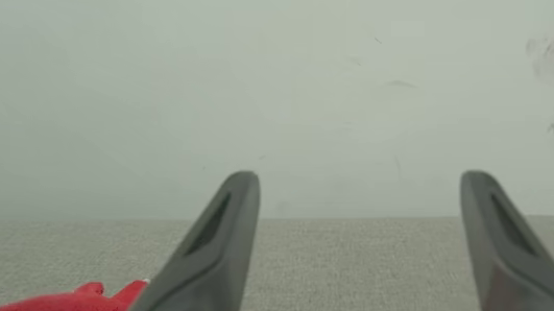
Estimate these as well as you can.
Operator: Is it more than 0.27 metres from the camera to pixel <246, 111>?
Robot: Yes.
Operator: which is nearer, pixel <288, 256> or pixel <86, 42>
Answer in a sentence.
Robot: Pixel <288, 256> is in front.
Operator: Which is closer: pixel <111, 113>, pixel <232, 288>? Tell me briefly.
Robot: pixel <232, 288>
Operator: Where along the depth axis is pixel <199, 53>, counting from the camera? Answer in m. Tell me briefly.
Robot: Somewhere near 0.576 metres.
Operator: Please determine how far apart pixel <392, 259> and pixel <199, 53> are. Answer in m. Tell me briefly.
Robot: Somewhere around 0.326 metres.
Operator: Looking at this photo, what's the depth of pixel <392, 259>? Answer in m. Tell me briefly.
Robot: Looks like 0.370 metres.
